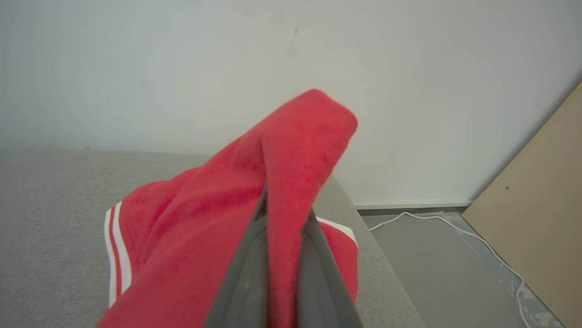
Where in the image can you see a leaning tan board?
[536,205]

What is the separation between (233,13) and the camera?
0.347 meters

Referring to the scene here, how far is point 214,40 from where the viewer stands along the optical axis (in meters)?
0.367

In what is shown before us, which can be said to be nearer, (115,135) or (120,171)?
(120,171)

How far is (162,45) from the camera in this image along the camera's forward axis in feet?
1.172

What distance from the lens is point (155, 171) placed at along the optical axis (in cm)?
26.3

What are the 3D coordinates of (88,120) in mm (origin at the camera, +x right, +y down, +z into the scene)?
(-382, -84, 412)

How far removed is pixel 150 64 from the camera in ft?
1.225

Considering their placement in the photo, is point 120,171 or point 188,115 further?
point 188,115

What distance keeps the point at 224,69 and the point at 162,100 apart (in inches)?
5.28

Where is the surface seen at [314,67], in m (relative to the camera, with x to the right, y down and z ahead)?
(0.049, -0.189, 0.436)

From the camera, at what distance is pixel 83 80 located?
1.208ft

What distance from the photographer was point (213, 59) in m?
0.388

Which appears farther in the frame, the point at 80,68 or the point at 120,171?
the point at 80,68

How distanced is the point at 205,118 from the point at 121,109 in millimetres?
150

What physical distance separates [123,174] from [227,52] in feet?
0.844

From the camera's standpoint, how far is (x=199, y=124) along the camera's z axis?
1.523ft

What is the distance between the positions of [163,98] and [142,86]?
0.121 feet

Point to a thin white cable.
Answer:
(459, 229)
